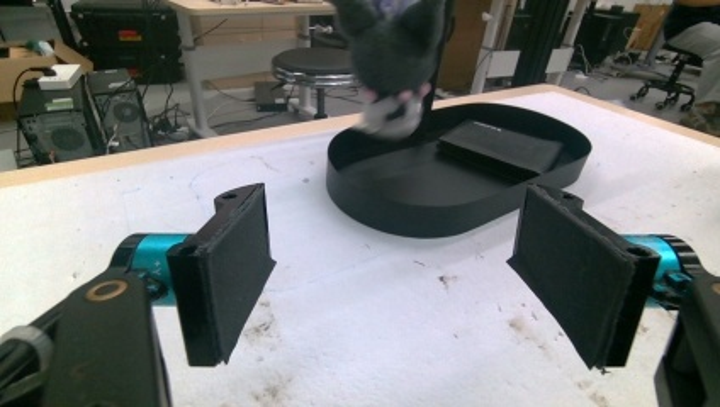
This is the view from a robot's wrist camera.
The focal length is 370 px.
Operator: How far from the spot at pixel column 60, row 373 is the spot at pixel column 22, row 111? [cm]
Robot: About 145.4 centimeters, straight-line.
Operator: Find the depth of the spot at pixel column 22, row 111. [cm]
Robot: It's about 109.0 centimeters away.
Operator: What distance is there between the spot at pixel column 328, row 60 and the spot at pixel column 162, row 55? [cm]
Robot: Looks like 166.2 centimeters.
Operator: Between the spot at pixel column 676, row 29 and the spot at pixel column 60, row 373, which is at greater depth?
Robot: The more distant is the spot at pixel column 676, row 29.
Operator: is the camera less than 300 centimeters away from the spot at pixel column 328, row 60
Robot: yes
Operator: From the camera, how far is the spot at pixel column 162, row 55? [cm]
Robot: That's 230.0 centimeters.
